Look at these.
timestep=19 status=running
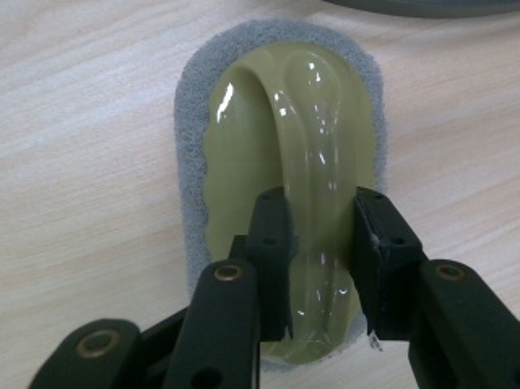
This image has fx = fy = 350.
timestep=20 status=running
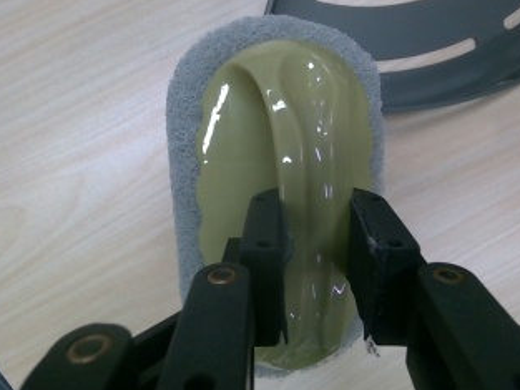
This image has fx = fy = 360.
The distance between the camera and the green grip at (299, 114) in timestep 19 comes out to 0.10 m.
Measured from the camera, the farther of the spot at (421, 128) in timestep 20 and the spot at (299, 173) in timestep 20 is the spot at (421, 128) in timestep 20.
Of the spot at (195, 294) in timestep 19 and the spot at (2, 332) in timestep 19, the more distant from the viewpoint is the spot at (2, 332) in timestep 19.
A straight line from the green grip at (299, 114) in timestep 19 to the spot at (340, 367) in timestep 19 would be 0.14 m long.
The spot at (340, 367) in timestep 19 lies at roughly 0.18 m from the camera.
